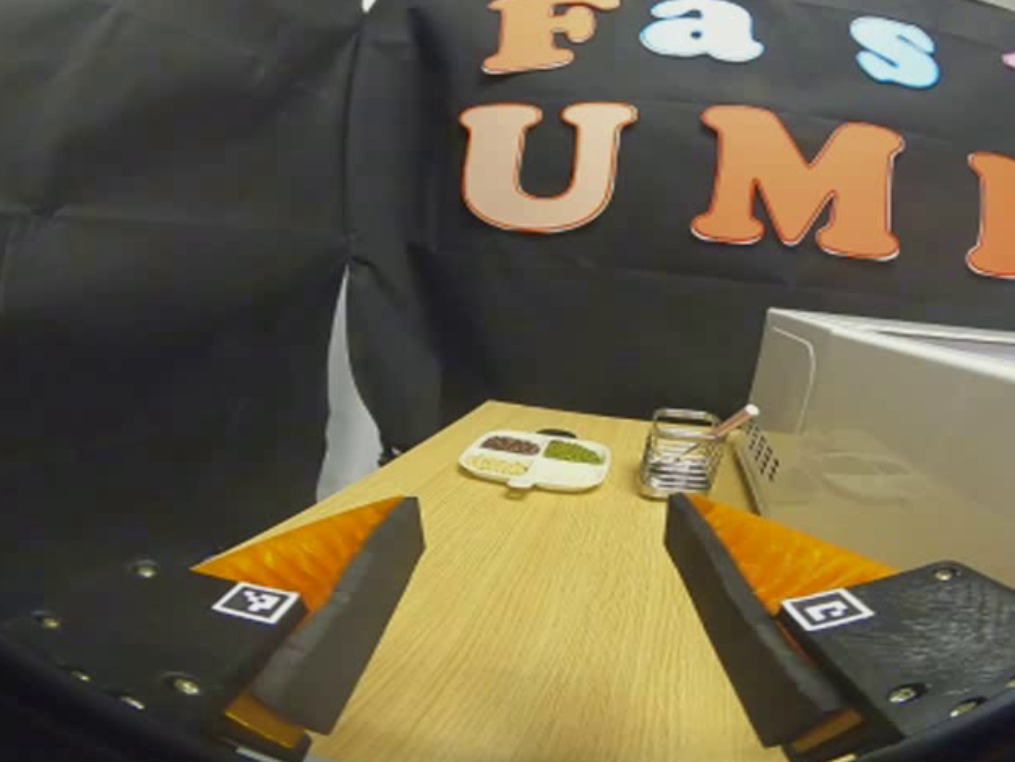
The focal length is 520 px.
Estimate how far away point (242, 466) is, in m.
0.780
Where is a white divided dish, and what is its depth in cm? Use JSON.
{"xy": [547, 474], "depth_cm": 57.6}
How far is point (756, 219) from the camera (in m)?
0.839
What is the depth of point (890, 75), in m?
0.745
